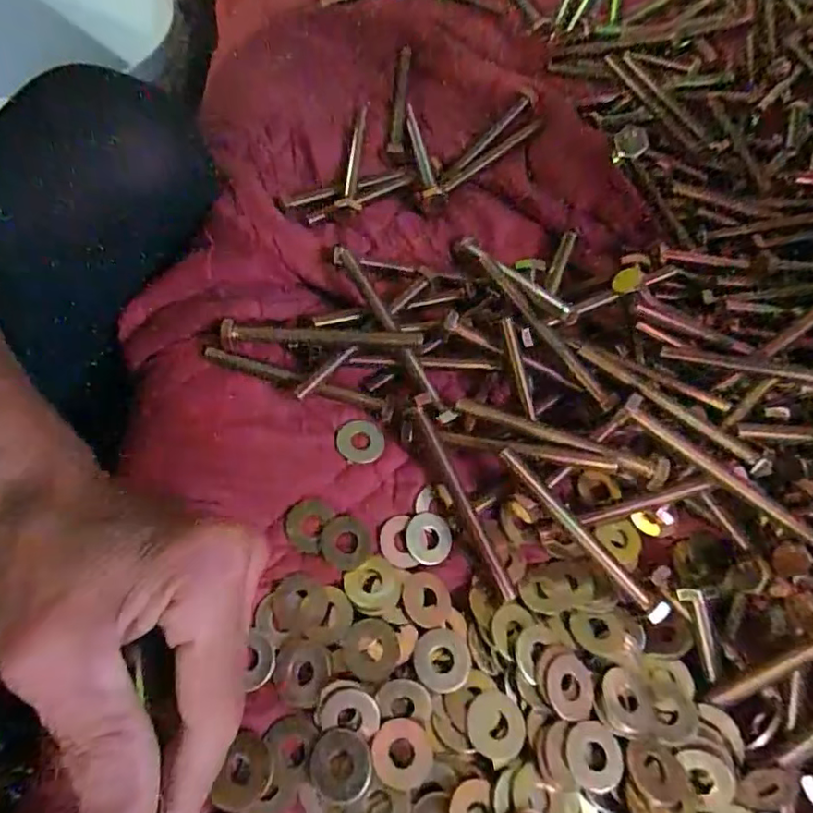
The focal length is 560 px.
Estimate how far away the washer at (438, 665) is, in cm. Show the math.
Endpoints: (441, 627), (441, 694)
True size ≈ 3.0 cm
Apparent size = 694 − 627 = 67 px
Depth = focal length × true size / apparent size = 560 × 3.0 / 67 = 25.1 cm
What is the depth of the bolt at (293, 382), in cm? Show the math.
Endpoints: (203, 354), (392, 411)
True size ≈ 10.6 cm
Apparent size = √((392 − 203)² + (411 − 354)²) = 197 px
Depth = focal length × true size / apparent size = 560 × 10.6 / 197 = 30.1 cm
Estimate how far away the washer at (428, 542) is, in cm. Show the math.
Endpoints: (428, 511), (428, 566)
True size ≈ 2.7 cm
Apparent size = 566 − 511 = 55 px
Depth = focal length × true size / apparent size = 560 × 2.7 / 55 = 27.5 cm
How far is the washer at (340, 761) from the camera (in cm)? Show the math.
Endpoints: (340, 728), (340, 805)
True size ≈ 3.1 cm
Apparent size = 805 − 728 = 77 px
Depth = focal length × true size / apparent size = 560 × 3.1 / 77 = 22.5 cm
